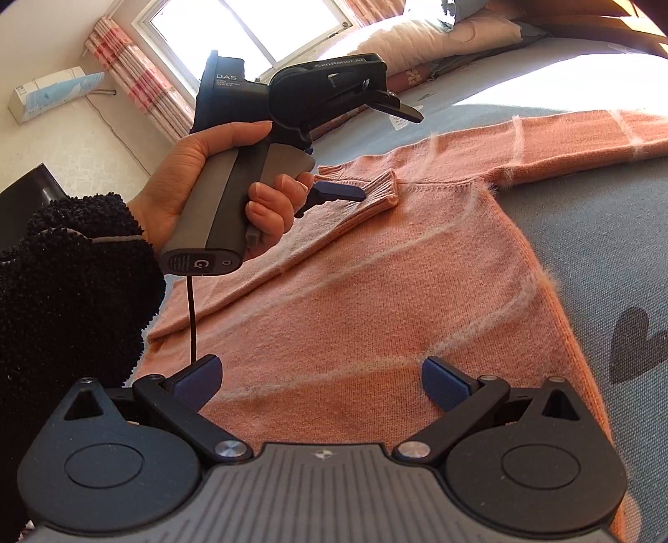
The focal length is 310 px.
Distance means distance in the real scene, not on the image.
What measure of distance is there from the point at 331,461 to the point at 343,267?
19.7cm

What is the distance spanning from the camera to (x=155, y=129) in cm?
229.7

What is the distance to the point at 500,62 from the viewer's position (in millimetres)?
462

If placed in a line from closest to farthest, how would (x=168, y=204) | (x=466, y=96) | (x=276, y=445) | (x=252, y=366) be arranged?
(x=276, y=445), (x=168, y=204), (x=252, y=366), (x=466, y=96)

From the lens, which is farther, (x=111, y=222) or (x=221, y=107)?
(x=221, y=107)

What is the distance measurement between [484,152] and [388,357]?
0.711 feet

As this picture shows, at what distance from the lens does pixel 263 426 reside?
180mm

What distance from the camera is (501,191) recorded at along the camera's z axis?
19.9 cm

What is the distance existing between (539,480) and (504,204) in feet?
0.65

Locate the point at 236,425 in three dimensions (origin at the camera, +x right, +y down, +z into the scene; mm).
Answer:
(-60, 95, 195)

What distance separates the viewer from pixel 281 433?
0.17 meters

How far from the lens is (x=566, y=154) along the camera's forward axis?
0.16m

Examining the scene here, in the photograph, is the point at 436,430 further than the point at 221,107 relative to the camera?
No

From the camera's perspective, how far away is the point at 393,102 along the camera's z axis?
202 millimetres

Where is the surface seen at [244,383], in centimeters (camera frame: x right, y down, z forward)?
(-5.8, 7.1, 21.9)

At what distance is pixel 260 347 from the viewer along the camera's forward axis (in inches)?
9.48

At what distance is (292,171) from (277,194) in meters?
0.04

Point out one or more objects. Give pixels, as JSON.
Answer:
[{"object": "air conditioner", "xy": [51, 94]}, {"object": "window", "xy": [246, 25]}]
